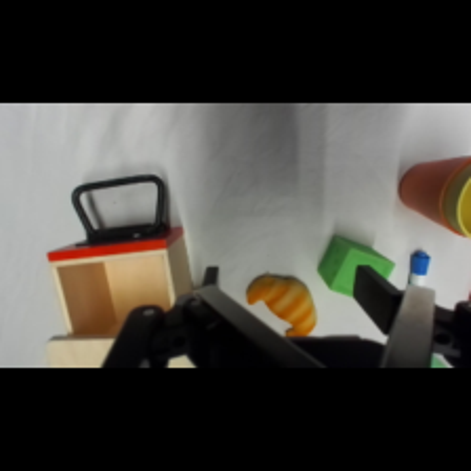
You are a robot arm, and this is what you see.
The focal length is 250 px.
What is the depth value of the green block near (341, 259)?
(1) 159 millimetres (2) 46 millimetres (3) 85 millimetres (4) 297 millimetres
(4) 297 millimetres
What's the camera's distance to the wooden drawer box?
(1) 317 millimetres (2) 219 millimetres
(1) 317 millimetres
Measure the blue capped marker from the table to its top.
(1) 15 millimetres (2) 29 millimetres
(1) 15 millimetres
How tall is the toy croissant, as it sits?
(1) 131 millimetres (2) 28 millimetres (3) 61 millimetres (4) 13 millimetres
(2) 28 millimetres
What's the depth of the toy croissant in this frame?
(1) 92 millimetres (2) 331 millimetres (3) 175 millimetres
(2) 331 millimetres
